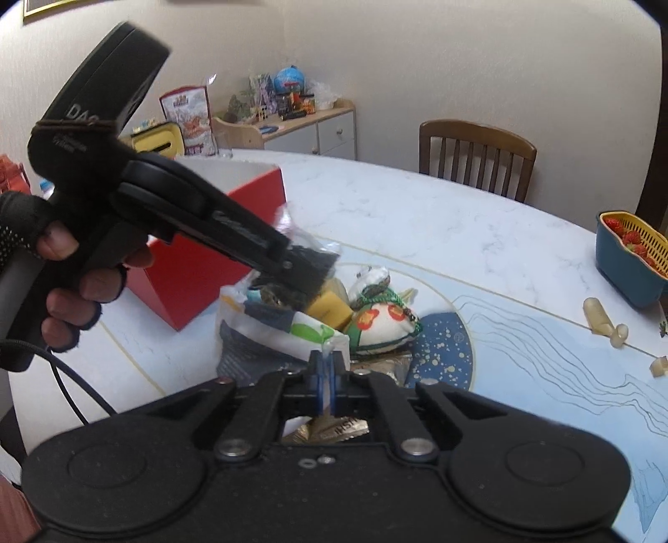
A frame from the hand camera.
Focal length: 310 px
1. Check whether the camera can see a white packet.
yes
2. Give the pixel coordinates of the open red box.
(186, 277)
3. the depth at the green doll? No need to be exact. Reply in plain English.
No green doll in view, so I can't say.
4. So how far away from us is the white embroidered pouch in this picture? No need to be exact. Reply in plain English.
It's 25 cm away.
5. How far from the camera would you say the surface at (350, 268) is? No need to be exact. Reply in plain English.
37 cm or so.
